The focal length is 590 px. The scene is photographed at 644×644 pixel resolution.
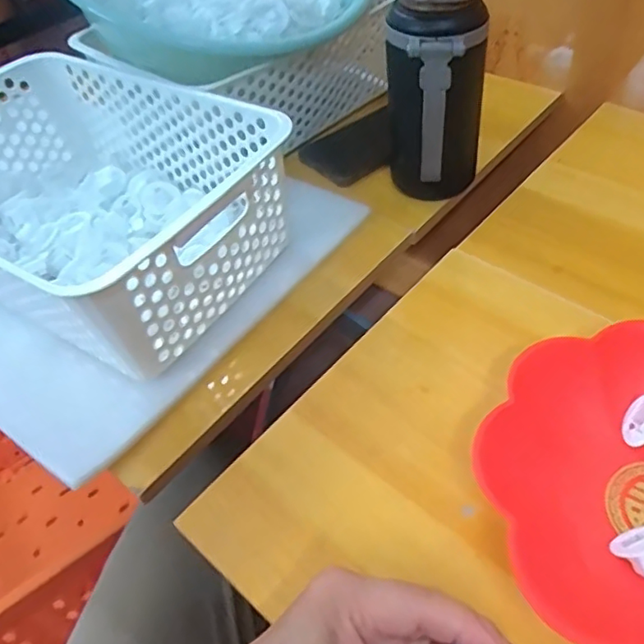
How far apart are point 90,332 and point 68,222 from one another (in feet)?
0.51

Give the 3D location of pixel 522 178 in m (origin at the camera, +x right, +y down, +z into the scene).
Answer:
(0.193, -0.138, 0.546)

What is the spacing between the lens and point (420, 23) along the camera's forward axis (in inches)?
17.20

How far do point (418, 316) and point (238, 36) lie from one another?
29.7 centimetres

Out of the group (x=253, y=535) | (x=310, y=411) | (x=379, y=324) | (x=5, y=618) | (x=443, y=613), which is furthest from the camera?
(x=5, y=618)

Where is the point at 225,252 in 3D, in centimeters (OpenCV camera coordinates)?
(-6.7, -4.9, 41.5)

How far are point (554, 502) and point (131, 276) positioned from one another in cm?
27.0

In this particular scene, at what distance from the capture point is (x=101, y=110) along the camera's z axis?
0.56 meters

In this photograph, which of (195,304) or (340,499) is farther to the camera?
(195,304)

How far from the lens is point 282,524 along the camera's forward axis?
358 millimetres

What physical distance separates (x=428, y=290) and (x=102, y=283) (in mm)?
243

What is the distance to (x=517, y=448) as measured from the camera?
33.7 cm

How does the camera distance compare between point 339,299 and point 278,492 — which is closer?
point 278,492

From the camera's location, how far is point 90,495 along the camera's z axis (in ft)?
3.00

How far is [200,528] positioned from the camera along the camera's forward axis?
1.193 ft

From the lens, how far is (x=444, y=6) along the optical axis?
0.43m

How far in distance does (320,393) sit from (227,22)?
0.34m

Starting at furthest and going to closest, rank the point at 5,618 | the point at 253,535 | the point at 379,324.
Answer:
the point at 5,618, the point at 379,324, the point at 253,535

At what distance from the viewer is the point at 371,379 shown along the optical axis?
1.347ft

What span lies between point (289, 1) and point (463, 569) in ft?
1.62

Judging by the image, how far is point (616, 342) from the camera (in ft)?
1.19

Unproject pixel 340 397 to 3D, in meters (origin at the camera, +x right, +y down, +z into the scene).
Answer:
(0.013, 0.050, 0.402)

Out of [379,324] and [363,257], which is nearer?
[379,324]
